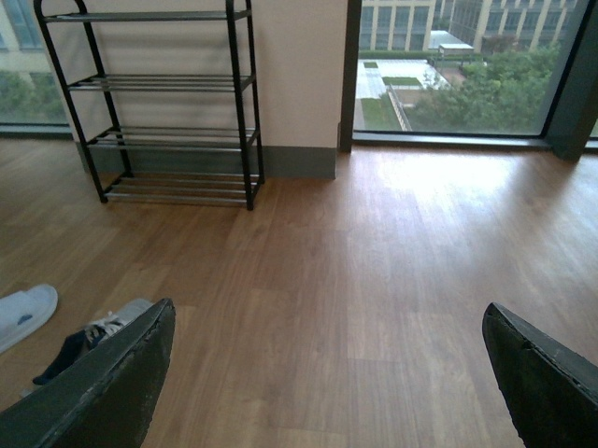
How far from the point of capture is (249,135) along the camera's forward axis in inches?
48.70

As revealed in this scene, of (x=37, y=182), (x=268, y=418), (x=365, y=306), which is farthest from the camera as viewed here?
(x=37, y=182)

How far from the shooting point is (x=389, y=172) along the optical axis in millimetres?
1387

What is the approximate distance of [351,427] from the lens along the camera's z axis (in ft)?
1.93

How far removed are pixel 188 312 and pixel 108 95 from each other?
857 millimetres

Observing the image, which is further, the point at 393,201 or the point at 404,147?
the point at 404,147

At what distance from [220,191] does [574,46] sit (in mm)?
1444

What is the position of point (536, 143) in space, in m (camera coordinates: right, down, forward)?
(1.007, -0.362, 1.564)

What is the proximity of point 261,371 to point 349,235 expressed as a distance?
18.85 inches

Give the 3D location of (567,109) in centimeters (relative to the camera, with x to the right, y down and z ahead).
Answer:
(106.5, -47.2, 146.2)

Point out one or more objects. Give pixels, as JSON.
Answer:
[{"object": "black shoe rack", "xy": [163, 104]}, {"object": "wall", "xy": [299, 76]}, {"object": "window", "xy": [467, 76]}]

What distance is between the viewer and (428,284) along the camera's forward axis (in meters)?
0.86

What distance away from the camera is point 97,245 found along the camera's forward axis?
3.304 feet

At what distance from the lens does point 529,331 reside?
0.08 meters

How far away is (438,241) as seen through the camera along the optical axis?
39.57 inches

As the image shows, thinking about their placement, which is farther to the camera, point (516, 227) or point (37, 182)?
point (37, 182)

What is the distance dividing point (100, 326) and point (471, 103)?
159.5 cm

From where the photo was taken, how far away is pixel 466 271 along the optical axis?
89.5cm
